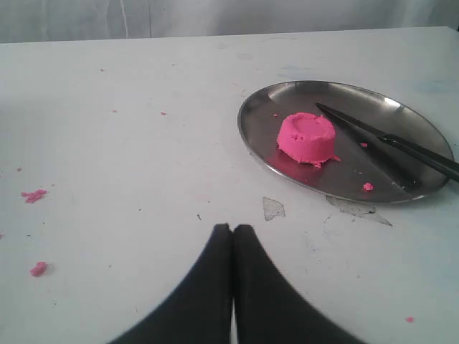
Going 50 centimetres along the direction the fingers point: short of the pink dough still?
No.
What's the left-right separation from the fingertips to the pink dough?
Right by 8.3 centimetres.
